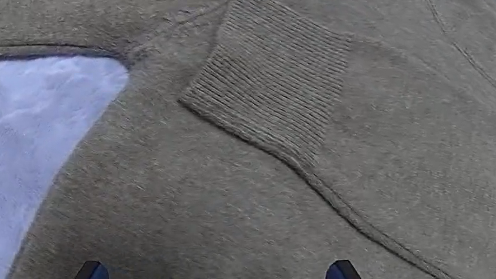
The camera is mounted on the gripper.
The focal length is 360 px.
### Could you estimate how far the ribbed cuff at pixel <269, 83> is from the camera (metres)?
0.182m

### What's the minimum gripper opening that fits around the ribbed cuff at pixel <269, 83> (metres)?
0.071m

